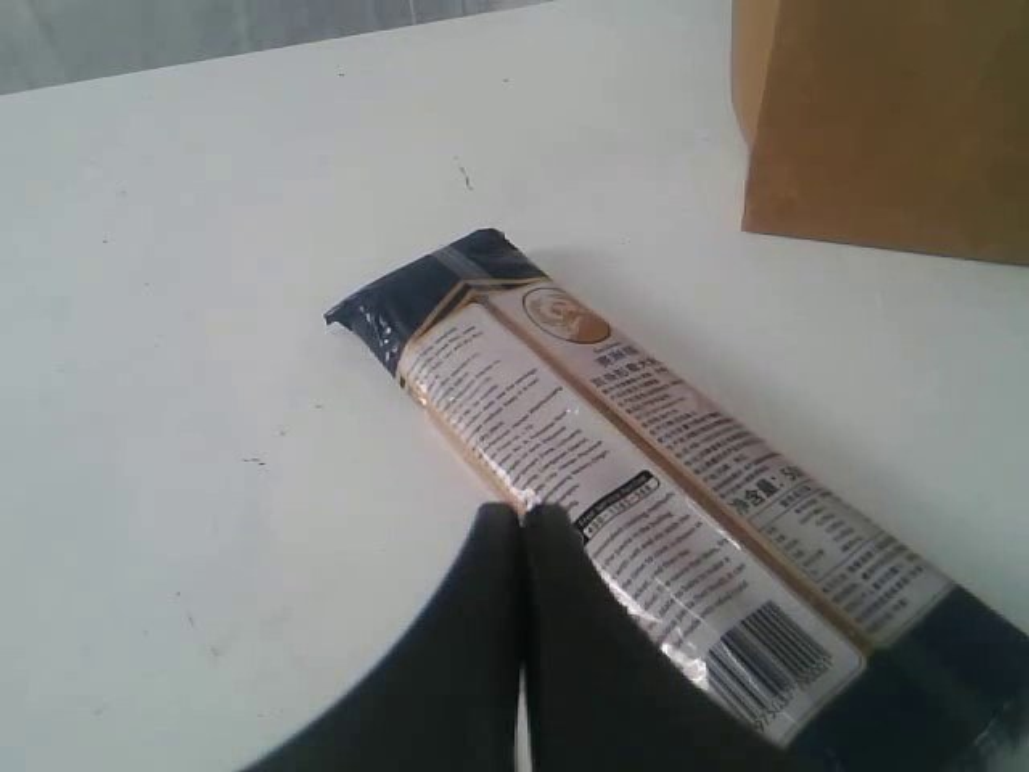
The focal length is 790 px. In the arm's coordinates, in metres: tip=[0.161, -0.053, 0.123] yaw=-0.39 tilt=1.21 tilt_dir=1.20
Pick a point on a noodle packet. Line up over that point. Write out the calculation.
Noodle packet: at (643, 467)
Where the gripper would land: below the image
Gap right in the image ≈ 0.037 m
Gap up in the image ≈ 0.103 m
Image right, in the arm's axes = (cos(yaw), sin(yaw)) = (cos(-0.39), sin(-0.39)) = (0.925, -0.380)
Image up, in the arm's axes = (-sin(yaw), cos(yaw)) = (0.380, 0.925)
Move = gap right × image right + gap up × image up = 0.037 × (0.925, -0.380) + 0.103 × (0.380, 0.925) = (0.073, 0.081) m
New position = tip + move = (0.161, -0.053) + (0.073, 0.081) = (0.234, 0.028) m
Distance to move = √(0.073² + 0.081²) = 0.109 m
Lined up before moving (within 0.02 m)? 0.109 ≥ 0.02, so no
